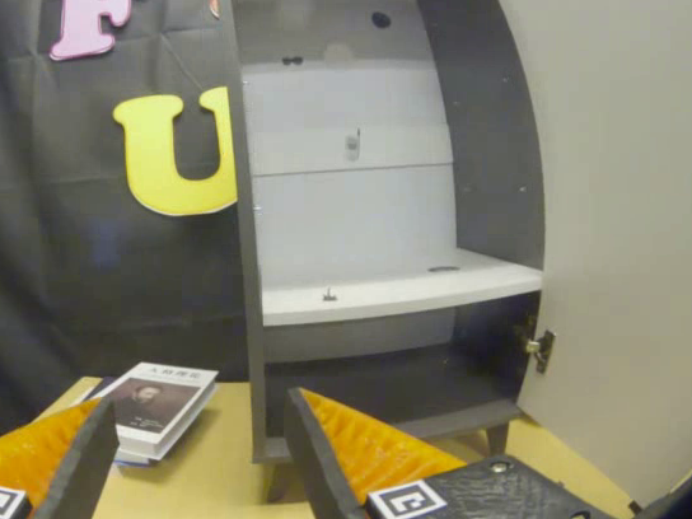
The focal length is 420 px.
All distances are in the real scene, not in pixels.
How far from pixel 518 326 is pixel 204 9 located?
1.10 m

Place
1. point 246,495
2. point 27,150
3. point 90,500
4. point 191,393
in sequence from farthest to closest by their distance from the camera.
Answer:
point 27,150 > point 191,393 > point 246,495 > point 90,500

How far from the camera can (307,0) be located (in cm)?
66.7

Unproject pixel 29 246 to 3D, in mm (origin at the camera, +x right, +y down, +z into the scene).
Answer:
(-774, -16, 786)

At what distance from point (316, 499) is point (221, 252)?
0.87 metres

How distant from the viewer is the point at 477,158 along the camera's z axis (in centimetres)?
67.1

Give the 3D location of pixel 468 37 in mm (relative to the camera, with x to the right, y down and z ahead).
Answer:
(245, -396, 576)

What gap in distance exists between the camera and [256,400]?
0.45 m

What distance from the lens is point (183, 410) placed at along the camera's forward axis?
604mm

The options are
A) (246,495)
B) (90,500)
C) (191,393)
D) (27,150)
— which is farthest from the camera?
(27,150)

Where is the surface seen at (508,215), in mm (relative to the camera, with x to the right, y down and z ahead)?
(261, -66, 604)

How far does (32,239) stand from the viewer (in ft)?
2.58

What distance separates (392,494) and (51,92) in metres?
1.15

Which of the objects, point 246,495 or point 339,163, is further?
point 339,163

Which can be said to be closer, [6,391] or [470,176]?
[470,176]

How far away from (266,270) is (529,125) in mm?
504

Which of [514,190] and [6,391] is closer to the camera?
[514,190]

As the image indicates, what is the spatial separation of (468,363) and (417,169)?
417 mm

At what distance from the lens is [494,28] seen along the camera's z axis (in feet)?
1.61

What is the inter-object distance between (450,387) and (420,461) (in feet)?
1.91

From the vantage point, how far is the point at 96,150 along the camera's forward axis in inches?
32.03

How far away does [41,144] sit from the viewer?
2.511ft

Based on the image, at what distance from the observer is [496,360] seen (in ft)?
2.13
